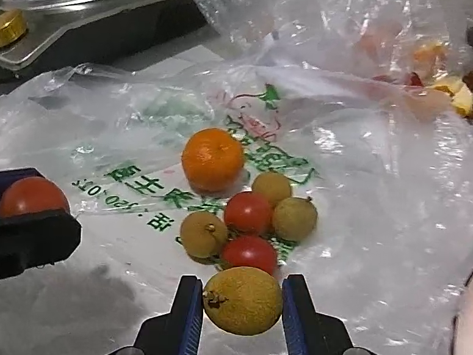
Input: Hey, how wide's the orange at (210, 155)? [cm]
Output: 3.9 cm
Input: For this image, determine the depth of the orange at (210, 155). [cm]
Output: 22.9 cm
